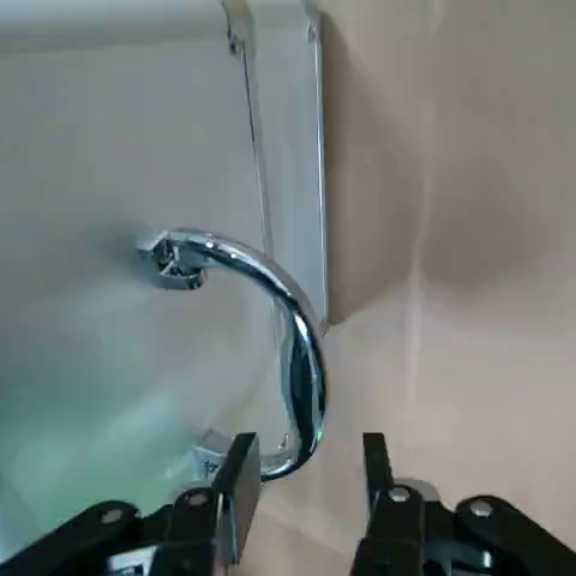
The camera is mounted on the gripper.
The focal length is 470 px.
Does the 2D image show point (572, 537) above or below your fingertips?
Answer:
In the 2D image, point (572, 537) is below the fingertips.
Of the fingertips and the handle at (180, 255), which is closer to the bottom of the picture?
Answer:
The fingertips are nearer the bottom of the picture than the handle at (180, 255).
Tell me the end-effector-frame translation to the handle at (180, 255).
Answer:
The gripper should go 5 cm left, 7 cm up and 2 cm forward.
